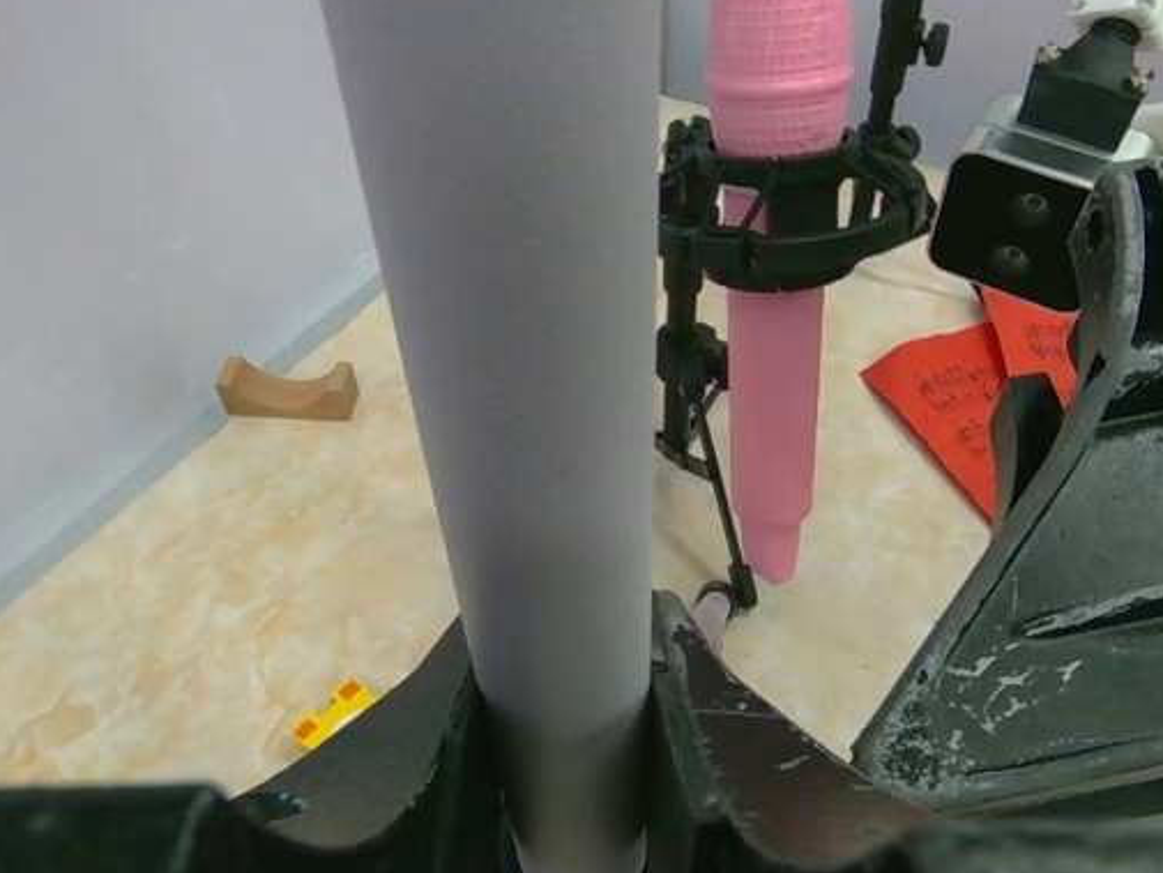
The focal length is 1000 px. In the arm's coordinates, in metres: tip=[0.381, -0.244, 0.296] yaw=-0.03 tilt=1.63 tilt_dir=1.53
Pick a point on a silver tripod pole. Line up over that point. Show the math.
Silver tripod pole: at (493, 282)
Where the gripper would land: below the picture
Error right in the picture: about 0.003 m
Error up in the picture: about -0.037 m (as if seen from straight overhead; perspective puts the point's pixel above the landing spot)
Picture right, in the arm's axes = (cos(yaw), sin(yaw)) = (cos(-0.03), sin(-0.03)) = (1.000, -0.030)
Picture up, in the arm's axes = (-sin(yaw), cos(yaw)) = (0.030, 1.000)
Move = error right * picture right + error up * picture up = 0.003 * (1.000, -0.030) + (-0.037) * (0.030, 1.000) = (0.002, -0.037) m
New position = tip + move = (0.381, -0.244) + (0.002, -0.037) = (0.383, -0.281) m
Distance to move = sqrt(0.002^2 + (-0.037)^2) = 0.037 m
Lined up already (within 0.02 m)? 0.037 >= 0.02, so no
